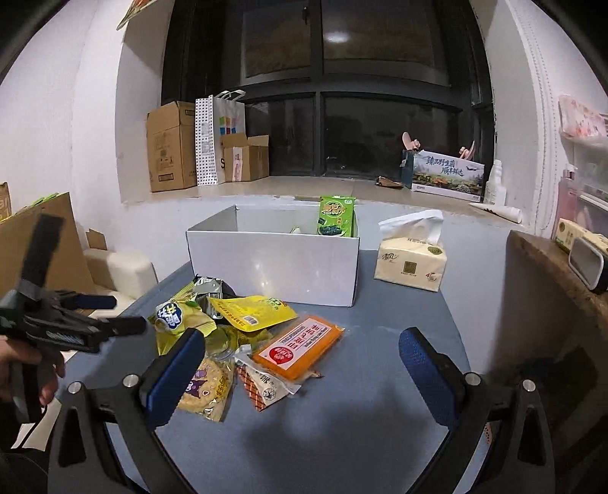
From where the picture was taken, the surface at <250, 234> is about 345mm away.
As far as I can tell, the surface at <415, 417> is 188mm from the camera.
For the surface at <274, 268> versus the surface at <163, 216>, closer to the camera is the surface at <274, 268>.
The Euclidean distance from the surface at <379, 128> to the surface at <163, 216> measures 987mm.
